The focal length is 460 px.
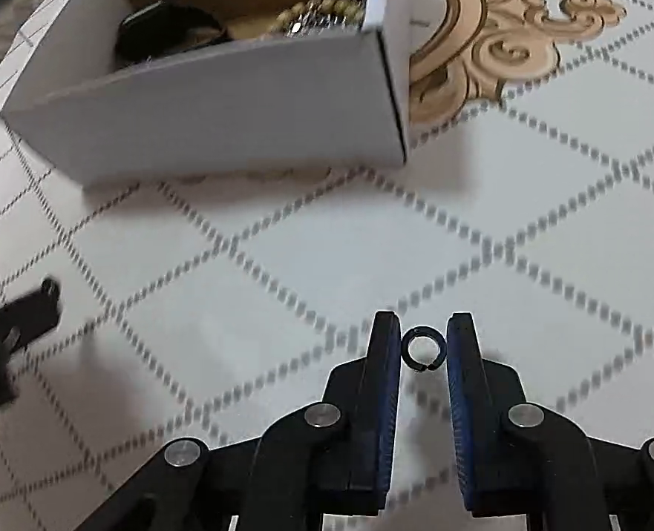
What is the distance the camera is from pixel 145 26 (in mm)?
224

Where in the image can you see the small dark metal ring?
(424,348)

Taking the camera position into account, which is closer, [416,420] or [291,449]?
[291,449]

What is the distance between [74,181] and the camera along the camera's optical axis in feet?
0.71

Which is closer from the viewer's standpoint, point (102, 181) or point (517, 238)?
point (517, 238)

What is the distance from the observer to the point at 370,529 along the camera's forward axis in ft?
0.43

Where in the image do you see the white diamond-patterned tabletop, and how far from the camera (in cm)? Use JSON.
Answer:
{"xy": [574, 225], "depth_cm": 14.7}

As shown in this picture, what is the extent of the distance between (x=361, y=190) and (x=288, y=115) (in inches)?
1.68

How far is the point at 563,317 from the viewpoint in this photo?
0.14 meters

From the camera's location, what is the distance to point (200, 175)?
0.20 metres

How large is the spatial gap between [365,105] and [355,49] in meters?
0.03

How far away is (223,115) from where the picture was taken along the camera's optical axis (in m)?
0.16

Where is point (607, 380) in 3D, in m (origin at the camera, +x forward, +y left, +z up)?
(0.125, -0.088, -0.041)

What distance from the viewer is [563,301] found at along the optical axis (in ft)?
0.46

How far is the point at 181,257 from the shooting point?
18.9cm

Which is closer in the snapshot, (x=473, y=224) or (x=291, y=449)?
(x=291, y=449)

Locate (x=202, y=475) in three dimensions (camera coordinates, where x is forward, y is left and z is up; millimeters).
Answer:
(67, 21, -34)

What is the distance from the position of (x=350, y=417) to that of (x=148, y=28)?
0.24 m
